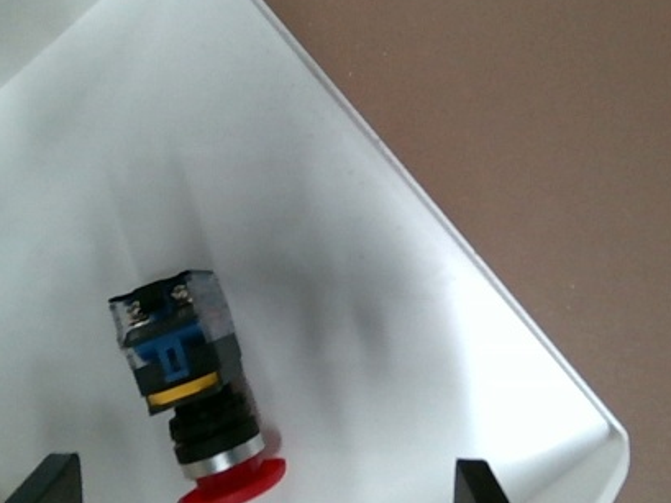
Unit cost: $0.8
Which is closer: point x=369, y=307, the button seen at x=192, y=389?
the button seen at x=192, y=389
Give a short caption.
Red push-button switch in a white tray
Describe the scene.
A push-button switch with a red head, a silver collar and a black body with blue and yellow parts lies in a smooth white tray. The tray's edge runs diagonally across the view, with a plain brown surface beyond it. Two dark gripper tips show at the bottom of the frame.
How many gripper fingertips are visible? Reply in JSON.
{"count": 2}
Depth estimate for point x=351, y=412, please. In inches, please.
9.2 inches
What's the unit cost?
$0.8
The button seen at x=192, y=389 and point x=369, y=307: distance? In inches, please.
2.8 inches
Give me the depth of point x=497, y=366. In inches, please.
8.9 inches
